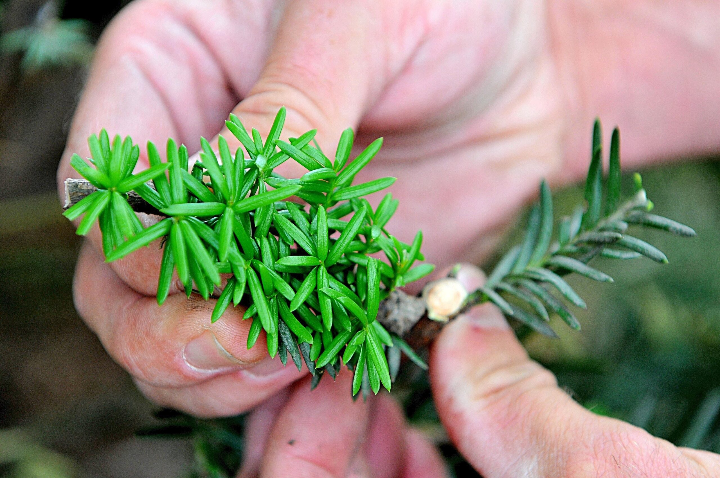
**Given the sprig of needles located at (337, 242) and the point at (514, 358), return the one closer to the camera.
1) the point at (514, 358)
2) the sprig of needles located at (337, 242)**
2)

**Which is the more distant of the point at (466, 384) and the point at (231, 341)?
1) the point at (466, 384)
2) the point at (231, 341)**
1)

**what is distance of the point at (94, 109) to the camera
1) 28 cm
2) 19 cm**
2)

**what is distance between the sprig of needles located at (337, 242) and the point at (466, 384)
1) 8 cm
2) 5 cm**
1)

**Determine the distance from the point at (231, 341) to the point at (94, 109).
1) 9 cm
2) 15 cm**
1)

